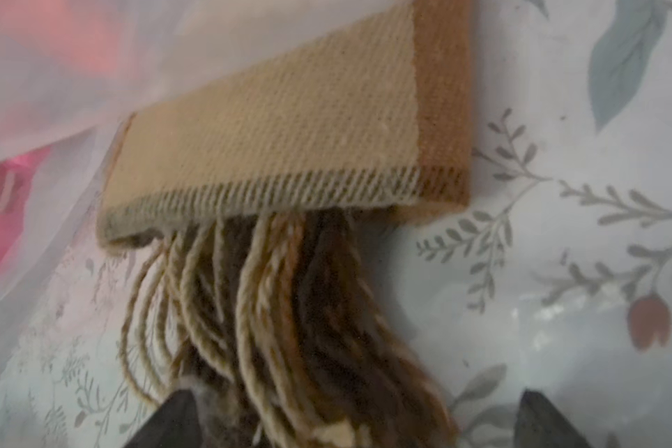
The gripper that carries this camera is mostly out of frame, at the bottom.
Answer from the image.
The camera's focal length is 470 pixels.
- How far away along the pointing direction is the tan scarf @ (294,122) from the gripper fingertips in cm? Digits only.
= 5.6
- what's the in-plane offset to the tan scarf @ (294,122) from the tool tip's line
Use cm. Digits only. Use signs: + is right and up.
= [-1.8, 3.8]
